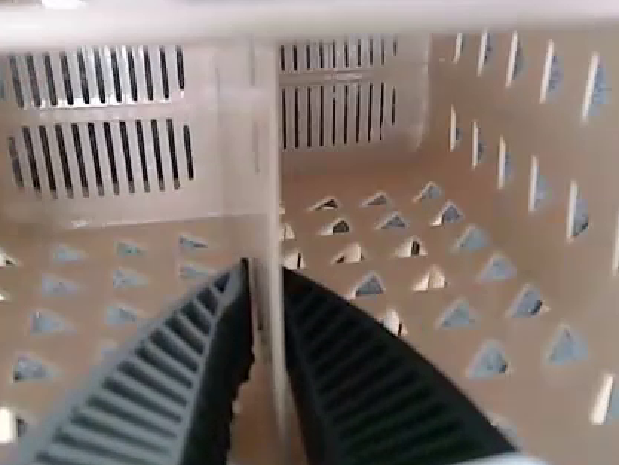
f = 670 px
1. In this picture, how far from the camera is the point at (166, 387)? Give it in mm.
I'd estimate 99 mm.
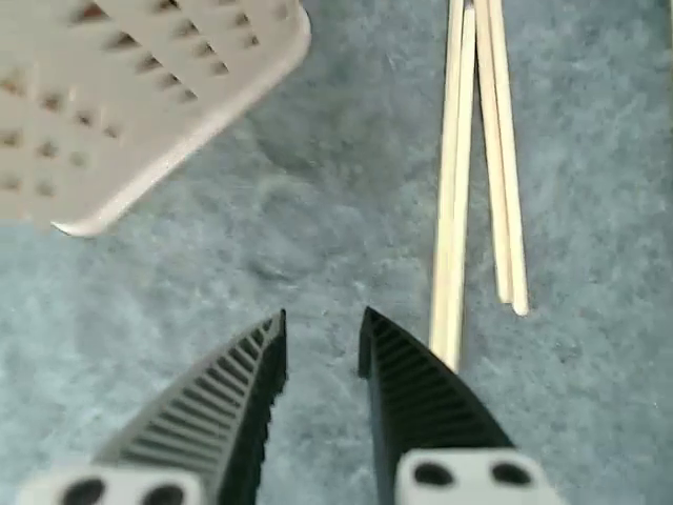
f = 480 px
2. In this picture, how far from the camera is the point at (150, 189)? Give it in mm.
I'd estimate 202 mm.
